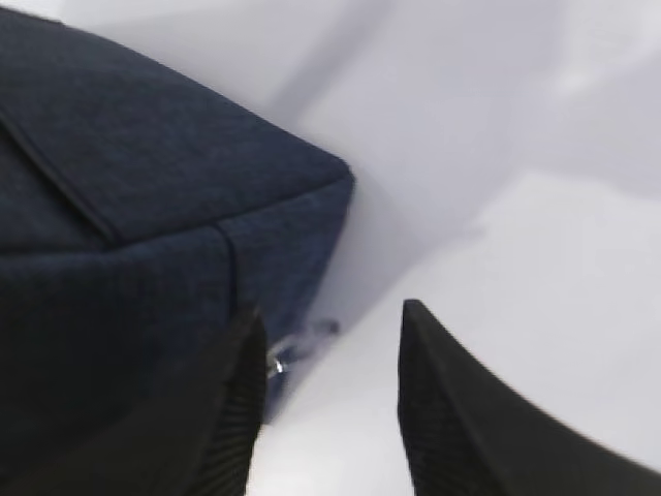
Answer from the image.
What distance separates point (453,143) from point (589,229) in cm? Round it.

6 cm

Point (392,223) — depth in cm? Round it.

23 cm

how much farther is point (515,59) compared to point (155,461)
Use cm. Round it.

14 cm

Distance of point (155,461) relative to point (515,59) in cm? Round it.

19 cm

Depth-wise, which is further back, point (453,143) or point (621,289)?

Point (453,143)

